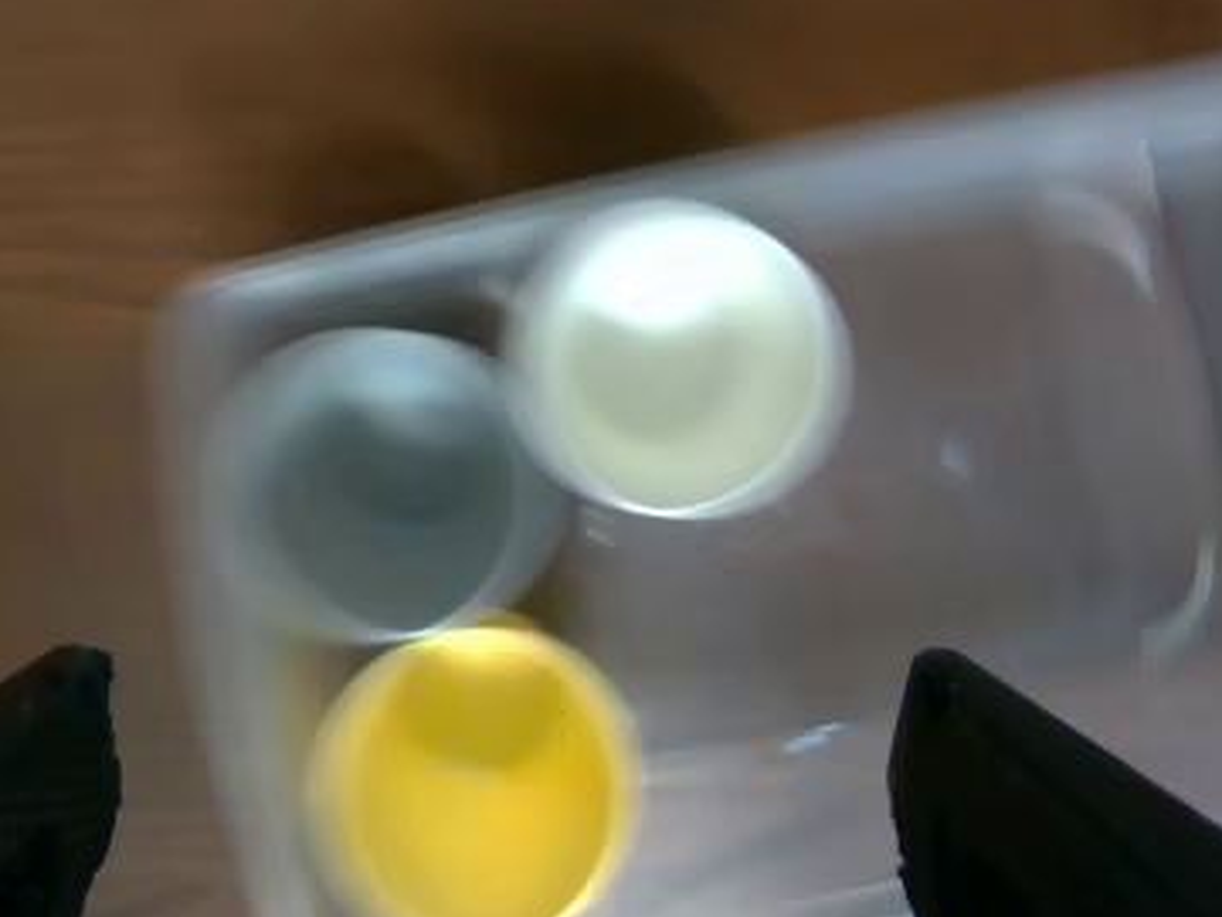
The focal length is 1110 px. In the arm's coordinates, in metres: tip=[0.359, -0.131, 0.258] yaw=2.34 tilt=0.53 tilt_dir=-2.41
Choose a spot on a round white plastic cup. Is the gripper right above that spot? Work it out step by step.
Round white plastic cup: pixel (677, 334)
Spot straight below the gripper: (469, 496)
Gap right in the image ≈ 0.053 m
Gap up in the image ≈ 0.043 m
Image right, in the arm's axes = (cos(yaw), sin(yaw)) = (cos(2.34), sin(2.34)) = (-0.696, 0.718)
Image up, in the arm's axes = (-sin(yaw), cos(yaw)) = (-0.718, -0.696)
Move = gap right × image right + gap up × image up = 0.053 × (-0.696, 0.718) + 0.043 × (-0.718, -0.696) = (-0.068, 0.008) m
Goal = tip + move = (0.359, -0.131) + (-0.068, 0.008) = (0.291, -0.123) m
Distance to move = √((-0.068)² + 0.008²) = 0.068 m
Lined up (within 0.02 m)? 0.068 ≥ 0.02, so no
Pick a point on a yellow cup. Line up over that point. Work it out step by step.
Yellow cup: pixel (473, 752)
Spot straight below the gripper: (469, 496)
Gap right in the image ≈ 0.002 m
Gap up in the image ≈ -0.071 m
Image right, in the arm's axes = (cos(yaw), sin(yaw)) = (cos(2.34), sin(2.34)) = (-0.696, 0.718)
Image up, in the arm's axes = (-sin(yaw), cos(yaw)) = (-0.718, -0.696)
Move = gap right × image right + gap up × image up = 0.002 × (-0.696, 0.718) + (-0.071) × (-0.718, -0.696) = (0.050, 0.051) m
Goal = tip + move = (0.359, -0.131) + (0.050, 0.051) = (0.409, -0.080) m
Distance to move = √(0.050² + 0.051²) = 0.071 m
Lined up before moving (within 0.02 m)? 0.071 ≥ 0.02, so no
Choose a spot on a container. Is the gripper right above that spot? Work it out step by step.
Container: pixel (1182, 483)
Spot straight below the gripper: (469, 496)
Gap right in the image ≈ 0.241 m
Gap up in the image ≈ -0.001 m
Image right, in the arm's axes = (cos(yaw), sin(yaw)) = (cos(2.34), sin(2.34)) = (-0.696, 0.718)
Image up, in the arm's axes = (-sin(yaw), cos(yaw)) = (-0.718, -0.696)
Move = gap right × image right + gap up × image up = 0.241 × (-0.696, 0.718) + (-0.001) × (-0.718, -0.696) = (-0.167, 0.174) m
Goal = tip + move = (0.359, -0.131) + (-0.167, 0.174) = (0.192, 0.043) m
Distance to move = √((-0.167)² + 0.174²) = 0.241 m
Lined up (within 0.02 m)? 0.241 ≥ 0.02, so no
